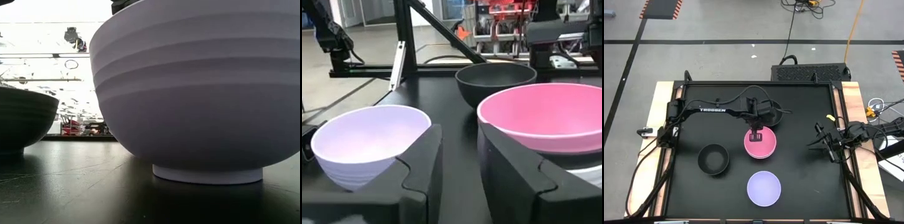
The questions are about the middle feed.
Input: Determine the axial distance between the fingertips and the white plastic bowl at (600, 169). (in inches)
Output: 4.5 in
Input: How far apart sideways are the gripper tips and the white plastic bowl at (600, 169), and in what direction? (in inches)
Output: 5.6 in right
